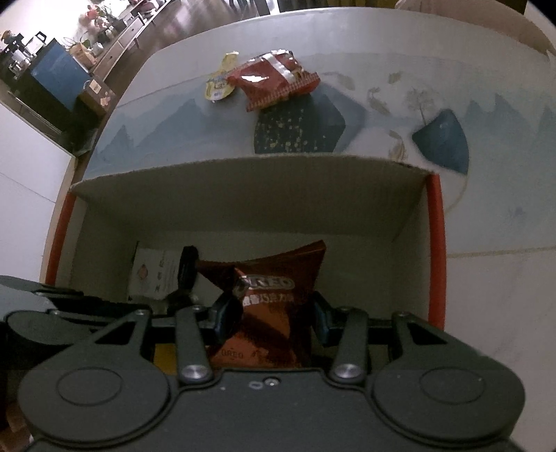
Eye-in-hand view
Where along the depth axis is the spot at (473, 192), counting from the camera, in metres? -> Somewhere near 0.20 metres.
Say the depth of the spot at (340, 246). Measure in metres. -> Maybe 0.21 metres.
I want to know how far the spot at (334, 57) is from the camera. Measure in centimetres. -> 28 centimetres from the camera.
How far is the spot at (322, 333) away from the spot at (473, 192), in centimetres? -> My estimate is 22 centimetres.
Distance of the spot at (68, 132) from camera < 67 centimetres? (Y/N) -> N
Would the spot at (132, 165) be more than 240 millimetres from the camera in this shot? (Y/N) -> Y
